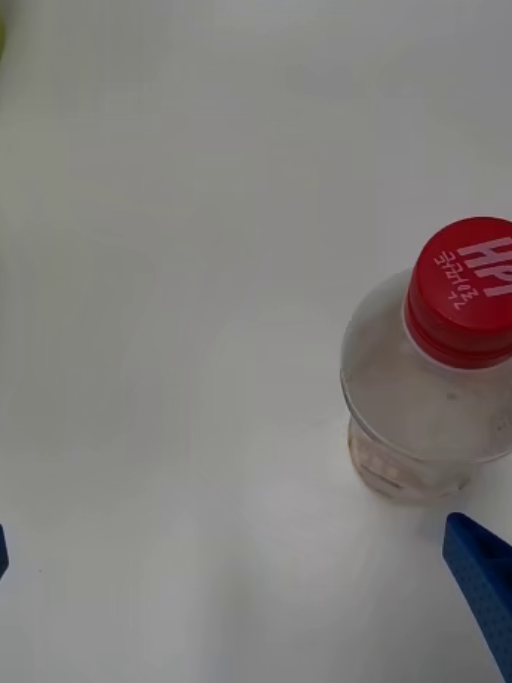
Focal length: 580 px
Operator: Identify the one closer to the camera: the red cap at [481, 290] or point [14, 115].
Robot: the red cap at [481, 290]
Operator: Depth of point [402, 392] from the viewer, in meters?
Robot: about 0.169 metres
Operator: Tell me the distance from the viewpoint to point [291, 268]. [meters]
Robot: about 0.380 metres
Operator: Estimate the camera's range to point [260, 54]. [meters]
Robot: about 0.445 metres
